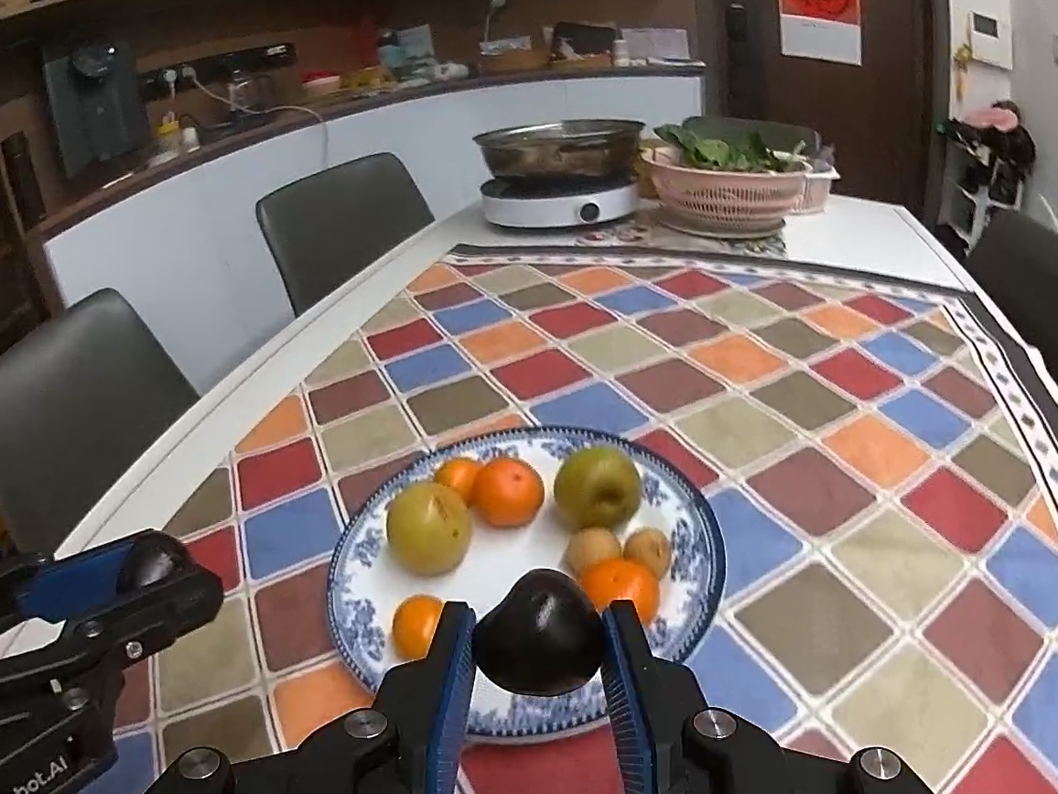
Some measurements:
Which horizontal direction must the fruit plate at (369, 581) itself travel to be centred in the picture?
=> right
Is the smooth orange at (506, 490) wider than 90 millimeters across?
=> no
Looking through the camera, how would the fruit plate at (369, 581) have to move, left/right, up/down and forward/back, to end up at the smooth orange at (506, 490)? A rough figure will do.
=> right: 77 millimeters, up: 51 millimeters, forward: 15 millimeters
